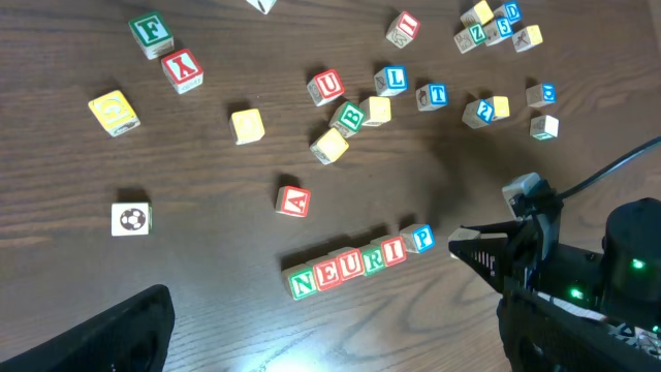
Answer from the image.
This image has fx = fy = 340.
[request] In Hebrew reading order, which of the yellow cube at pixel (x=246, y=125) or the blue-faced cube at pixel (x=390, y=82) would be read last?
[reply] The yellow cube
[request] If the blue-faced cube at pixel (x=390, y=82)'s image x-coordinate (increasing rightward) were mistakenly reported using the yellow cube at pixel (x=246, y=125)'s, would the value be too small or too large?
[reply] Too small
